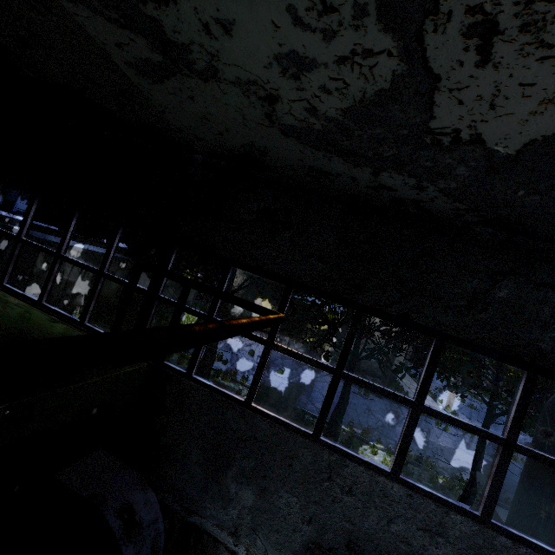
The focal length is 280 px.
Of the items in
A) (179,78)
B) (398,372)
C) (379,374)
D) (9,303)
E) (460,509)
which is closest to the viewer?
(179,78)

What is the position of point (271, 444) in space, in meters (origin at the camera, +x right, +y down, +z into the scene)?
(-0.10, 2.91, 4.84)

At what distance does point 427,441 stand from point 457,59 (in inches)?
679

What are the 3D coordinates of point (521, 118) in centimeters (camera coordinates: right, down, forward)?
(204, -133, 232)

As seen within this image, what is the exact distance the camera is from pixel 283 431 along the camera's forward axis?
15.8ft

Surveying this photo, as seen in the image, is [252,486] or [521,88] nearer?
[521,88]

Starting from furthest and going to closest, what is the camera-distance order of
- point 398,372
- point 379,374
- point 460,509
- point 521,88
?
1. point 379,374
2. point 398,372
3. point 460,509
4. point 521,88

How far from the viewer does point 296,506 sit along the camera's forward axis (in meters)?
4.64

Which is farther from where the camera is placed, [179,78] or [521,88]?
[179,78]

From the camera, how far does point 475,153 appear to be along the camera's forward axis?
114 inches

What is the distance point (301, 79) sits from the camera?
9.03 feet

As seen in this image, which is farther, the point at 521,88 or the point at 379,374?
the point at 379,374

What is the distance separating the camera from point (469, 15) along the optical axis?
174 centimetres

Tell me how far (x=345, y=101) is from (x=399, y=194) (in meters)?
2.04

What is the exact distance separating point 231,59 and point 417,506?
254 inches

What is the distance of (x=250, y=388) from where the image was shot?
5070 millimetres

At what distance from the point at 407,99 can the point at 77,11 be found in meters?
3.52

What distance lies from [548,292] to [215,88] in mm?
5513

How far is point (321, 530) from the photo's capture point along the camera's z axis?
452 cm

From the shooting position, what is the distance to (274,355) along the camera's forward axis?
2056cm

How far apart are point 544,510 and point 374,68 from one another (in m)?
8.16

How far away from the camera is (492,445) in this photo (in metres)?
17.8

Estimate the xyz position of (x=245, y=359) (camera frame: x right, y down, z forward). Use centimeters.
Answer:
(-197, 510, 1727)
